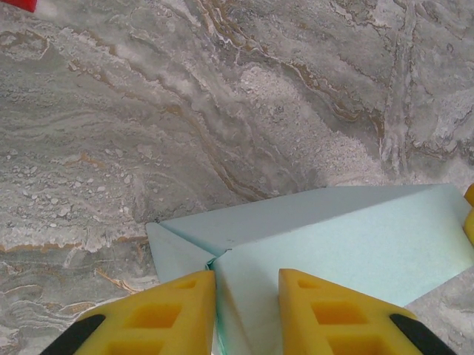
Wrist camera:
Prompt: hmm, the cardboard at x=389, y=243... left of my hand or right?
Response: Right

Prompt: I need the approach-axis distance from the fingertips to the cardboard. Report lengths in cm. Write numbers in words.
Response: Three centimetres

